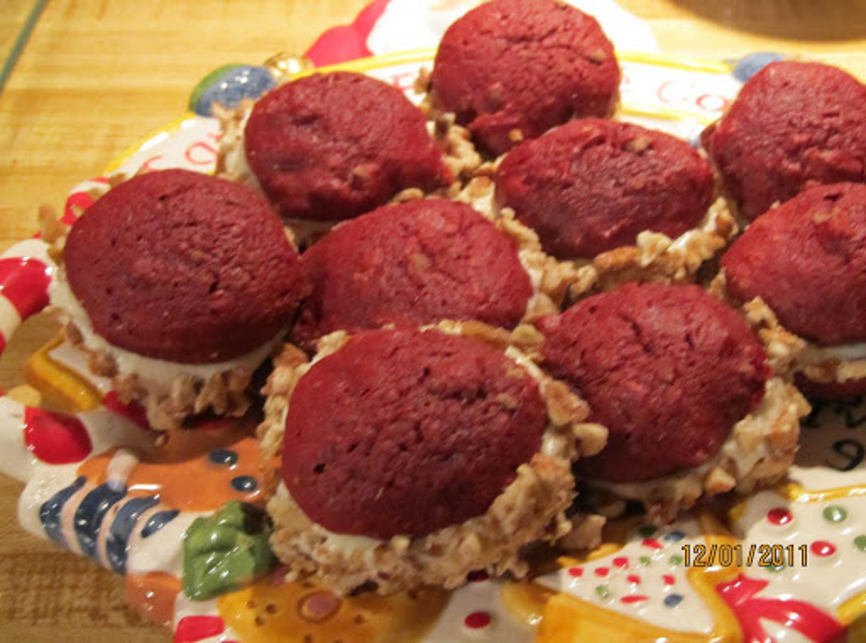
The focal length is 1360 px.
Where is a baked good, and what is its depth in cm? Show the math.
Location: (416, 459)
Edge pixels: (264, 452), (602, 442)
Span in pixels = √((602 − 264)² + (452 − 442)²) = 338 px
Real span ≈ 7.5 cm
Distance = focal length × real span ÷ span in pixels = 1360 × 7.5 ÷ 338 = 30.2 cm
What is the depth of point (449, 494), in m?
0.296
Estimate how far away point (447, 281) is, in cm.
34.0
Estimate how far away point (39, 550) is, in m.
0.360
